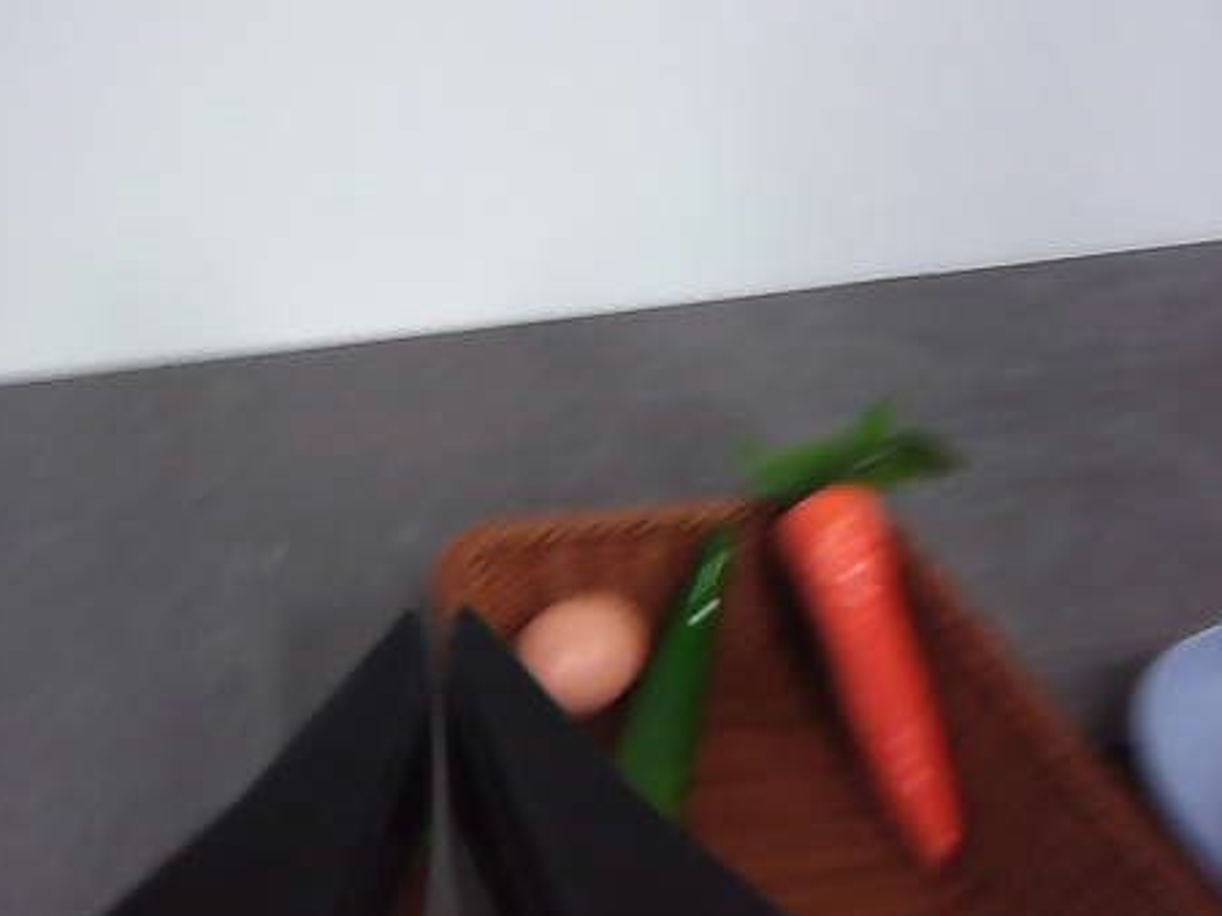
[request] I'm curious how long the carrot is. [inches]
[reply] Around 5.4 inches.
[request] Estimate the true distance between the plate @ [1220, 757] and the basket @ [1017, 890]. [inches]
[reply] Around 5.2 inches.
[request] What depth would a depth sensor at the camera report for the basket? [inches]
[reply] Around 16.0 inches.
